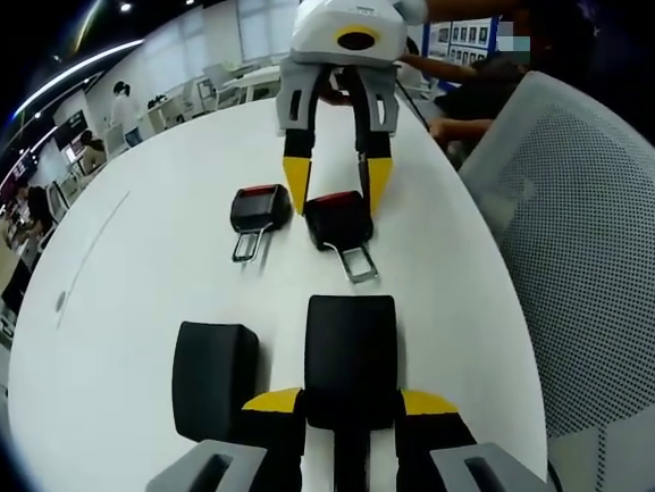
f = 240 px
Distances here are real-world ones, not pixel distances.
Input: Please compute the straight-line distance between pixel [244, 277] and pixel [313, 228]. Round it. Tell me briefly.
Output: Straight-line distance, pixel [244, 277] to pixel [313, 228]: 7 centimetres.
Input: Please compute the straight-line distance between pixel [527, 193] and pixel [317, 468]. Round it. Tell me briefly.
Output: Straight-line distance, pixel [527, 193] to pixel [317, 468]: 29 centimetres.
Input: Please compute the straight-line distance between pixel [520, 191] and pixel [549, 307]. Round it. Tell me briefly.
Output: Straight-line distance, pixel [520, 191] to pixel [549, 307]: 12 centimetres.
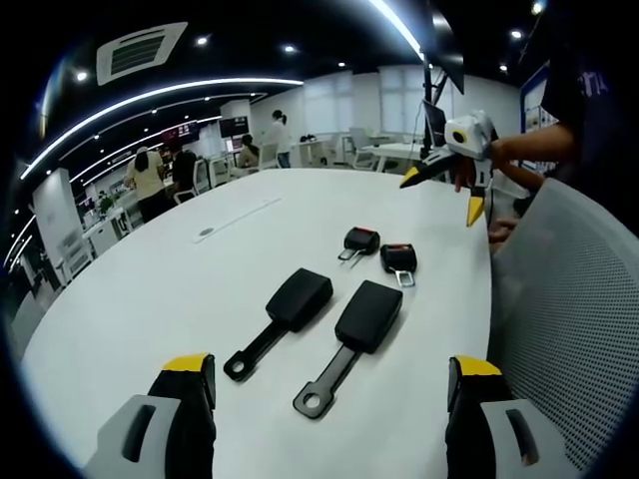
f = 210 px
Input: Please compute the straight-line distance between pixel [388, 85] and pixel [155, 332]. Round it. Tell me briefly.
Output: Straight-line distance, pixel [388, 85] to pixel [155, 332]: 492 centimetres.
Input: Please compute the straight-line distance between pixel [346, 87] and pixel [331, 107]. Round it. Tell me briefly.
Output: Straight-line distance, pixel [346, 87] to pixel [331, 107]: 62 centimetres.
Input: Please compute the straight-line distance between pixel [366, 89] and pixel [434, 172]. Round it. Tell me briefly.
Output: Straight-line distance, pixel [366, 89] to pixel [434, 172]: 468 centimetres.
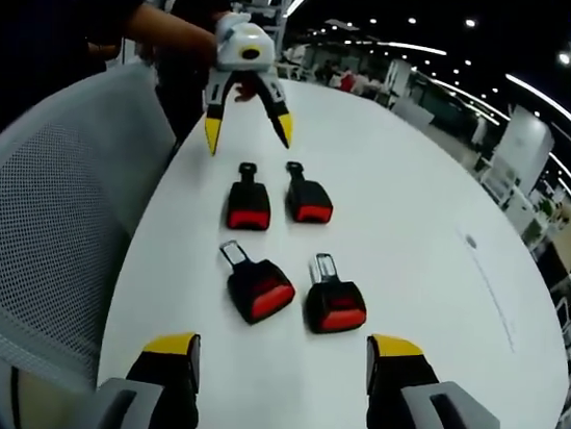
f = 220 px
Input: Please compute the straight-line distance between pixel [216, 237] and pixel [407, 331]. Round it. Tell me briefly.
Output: Straight-line distance, pixel [216, 237] to pixel [407, 331]: 26 centimetres.
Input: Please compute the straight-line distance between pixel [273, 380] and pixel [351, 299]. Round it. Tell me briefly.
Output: Straight-line distance, pixel [273, 380] to pixel [351, 299]: 11 centimetres.
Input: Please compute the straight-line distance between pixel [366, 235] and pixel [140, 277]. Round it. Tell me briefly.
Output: Straight-line distance, pixel [366, 235] to pixel [140, 277]: 30 centimetres.
